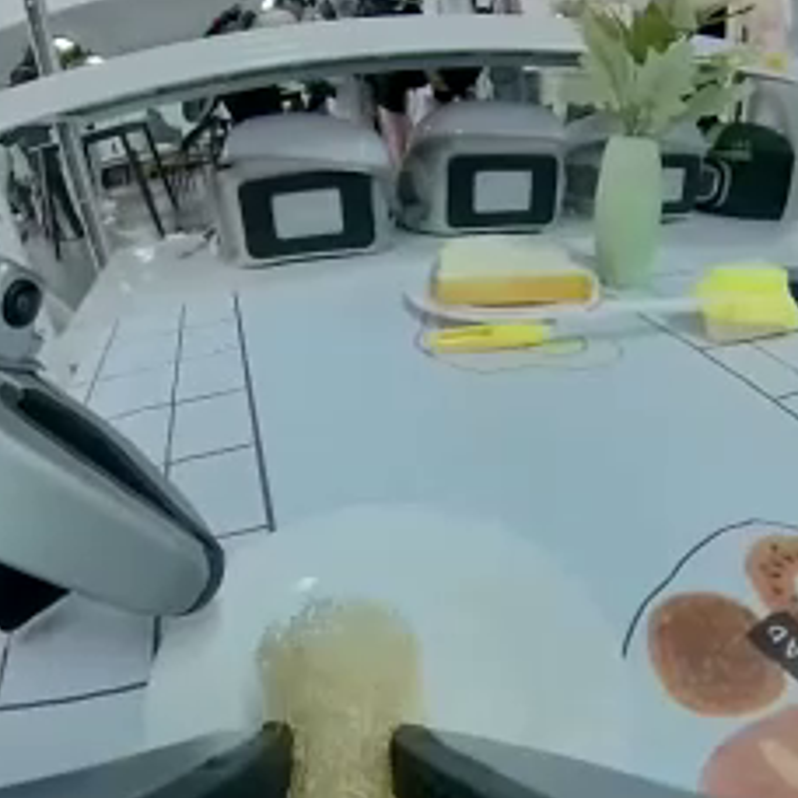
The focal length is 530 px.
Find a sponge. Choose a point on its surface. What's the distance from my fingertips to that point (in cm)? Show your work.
Where the fingertips would meet: pixel (310, 719), depth ≈ 10.7 cm
Sponge: pixel (477, 271), depth ≈ 36.4 cm
Ahead = object depth − fingertip depth = 36.4 − 10.7 = 25.7 cm
Right of the fingertips ≈ 10.5 cm
Down from the fingertips ≈ -19.9 cm
Total distance = √(ahead² + right² + down²) = √(25.7² + 10.5² + (-19.9)²) = 34.2 cm
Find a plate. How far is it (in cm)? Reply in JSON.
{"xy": [516, 649], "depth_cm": 16.9}
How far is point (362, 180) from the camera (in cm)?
85.0
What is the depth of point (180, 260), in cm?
106.7
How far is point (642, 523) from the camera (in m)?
0.21
